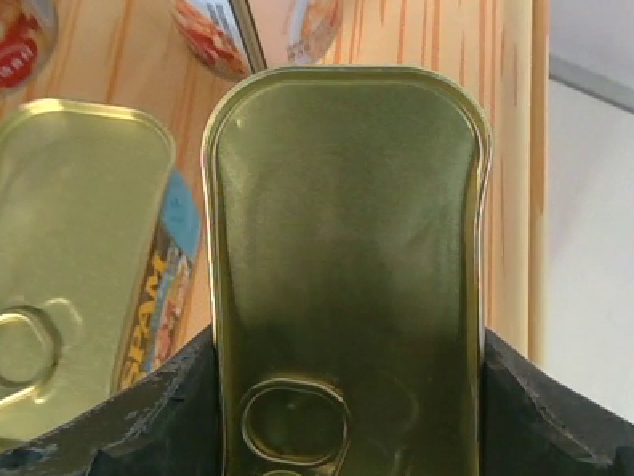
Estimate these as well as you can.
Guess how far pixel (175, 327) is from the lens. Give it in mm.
Depth: 205 mm.
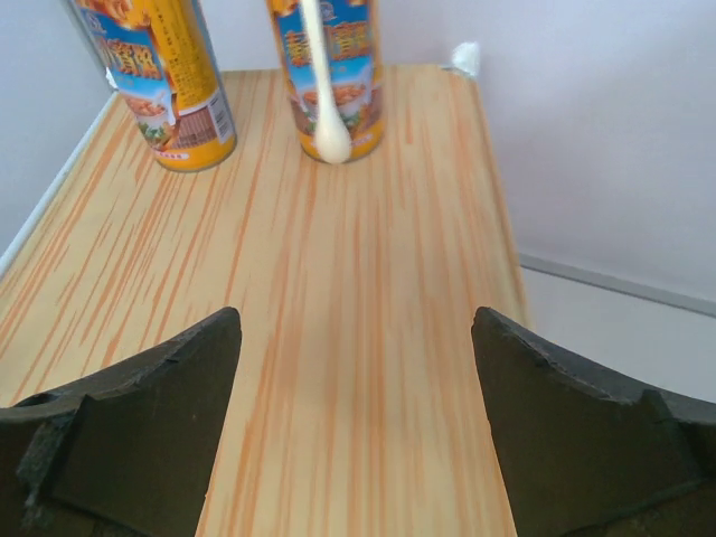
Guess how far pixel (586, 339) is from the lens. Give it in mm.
Depth: 566 mm.
